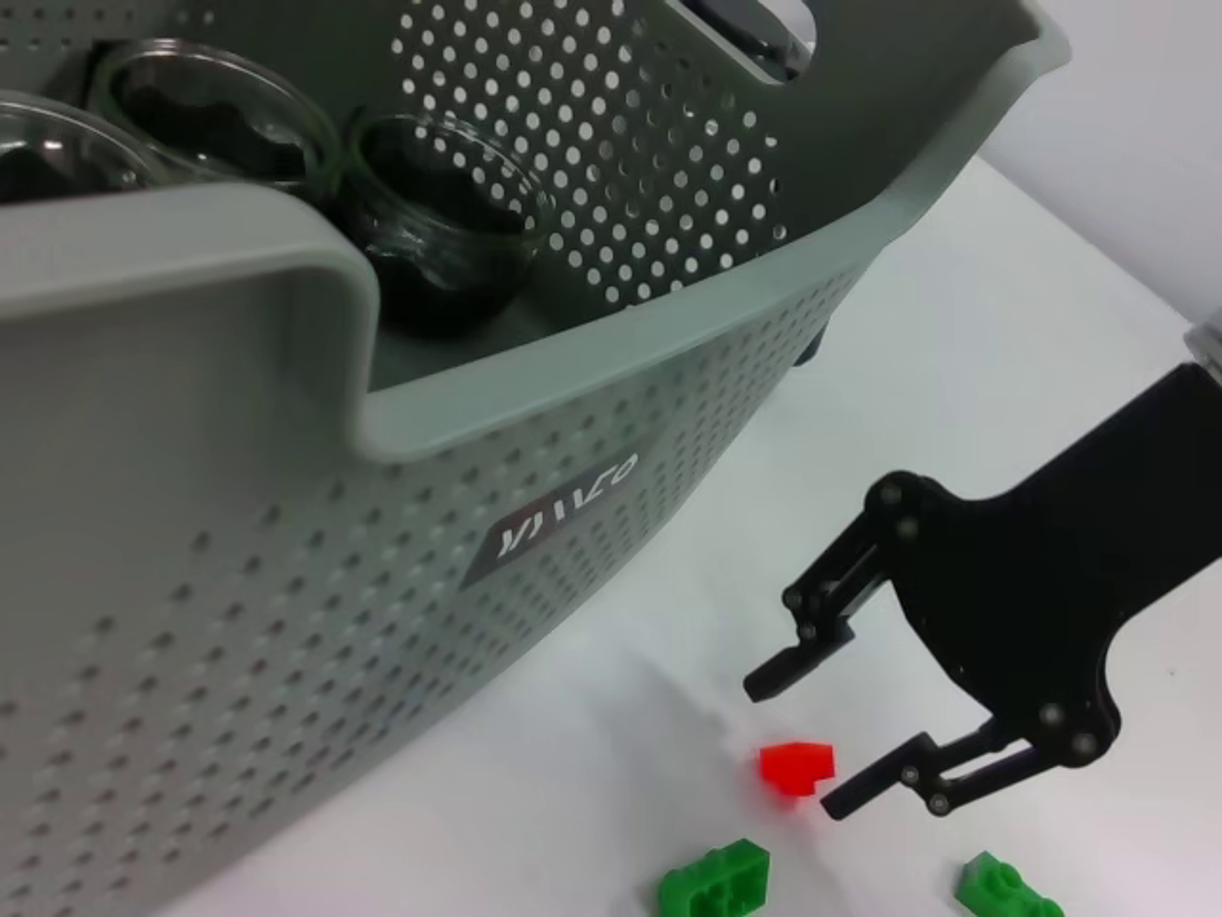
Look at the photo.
the small red block - width (centimeters):
1.5
est. length of the small red block (centimeters):
2.1
the small red block depth from viewpoint (centimeters):
34.0
the storage bin depth estimate (centimeters):
14.7
